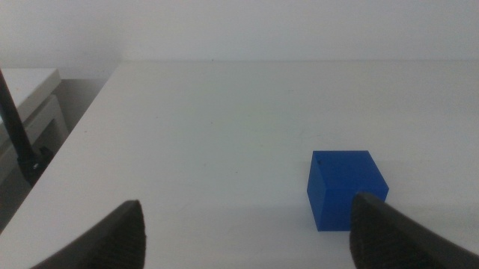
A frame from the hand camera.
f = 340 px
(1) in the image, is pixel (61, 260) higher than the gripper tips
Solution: No.
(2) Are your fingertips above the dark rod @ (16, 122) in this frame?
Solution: No.
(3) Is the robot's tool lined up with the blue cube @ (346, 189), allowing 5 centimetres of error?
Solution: No.
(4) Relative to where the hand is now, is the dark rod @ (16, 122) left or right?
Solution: left
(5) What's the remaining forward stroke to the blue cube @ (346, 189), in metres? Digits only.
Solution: 0.133
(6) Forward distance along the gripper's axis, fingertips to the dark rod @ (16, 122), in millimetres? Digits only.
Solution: 301
